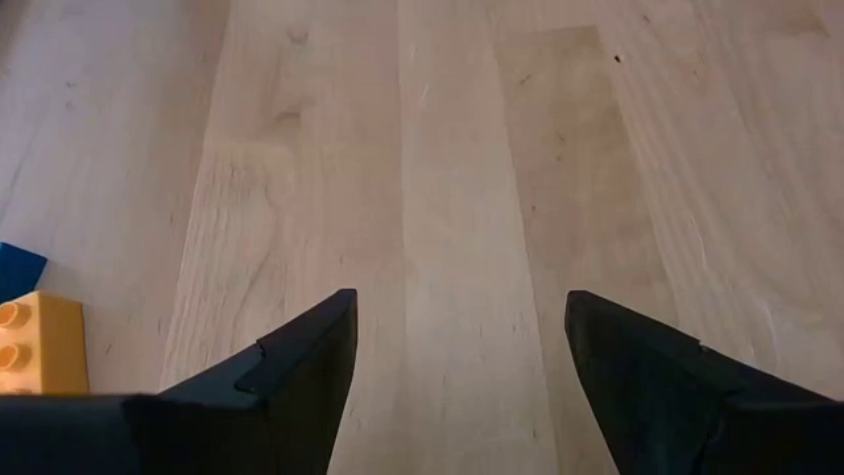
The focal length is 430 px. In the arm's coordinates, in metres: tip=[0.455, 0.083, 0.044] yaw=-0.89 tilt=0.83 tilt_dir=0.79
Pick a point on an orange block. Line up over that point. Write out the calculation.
Orange block: at (42, 330)
Spot straight below the gripper: (470, 354)
Error right in the image ≈ -0.150 m
Error up in the image ≈ 0.008 m
Image right, in the arm's axes = (cos(yaw), sin(yaw)) = (cos(-0.89), sin(-0.89)) = (0.629, -0.777)
Image up, in the arm's axes = (-sin(yaw), cos(yaw)) = (0.777, 0.629)
Move = error right * image right + error up * image up = -0.150 * (0.629, -0.777) + 0.008 * (0.777, 0.629) = (-0.088, 0.122) m
Target = tip + move = (0.455, 0.083) + (-0.088, 0.122) = (0.367, 0.205) m
Distance to move = sqrt((-0.088)^2 + 0.122^2) = 0.150 m
Lined up before the move (within 0.02 m)? 0.150 >= 0.02, so no
